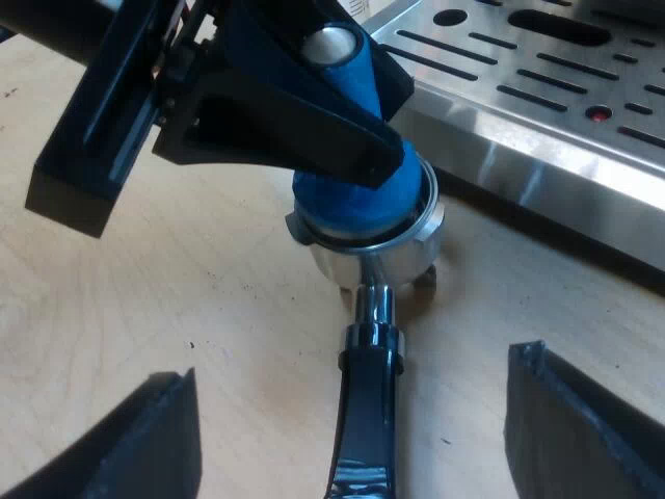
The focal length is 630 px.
### please estimate depth for the holder at (x=353, y=265)
Report lengths in cm. Round it.
25 cm.

### Guess how far pixel (x=536, y=148) is from the lens. Report lengths in cm. Round it.
Roughly 28 cm from the viewpoint.

### Depth of the handle at (x=364, y=416) from the viewer? Report lengths in cm. Round it.
23 cm or so.

### what depth is pixel (x=303, y=66) at
Report lengths in cm. Round it.
20 cm.

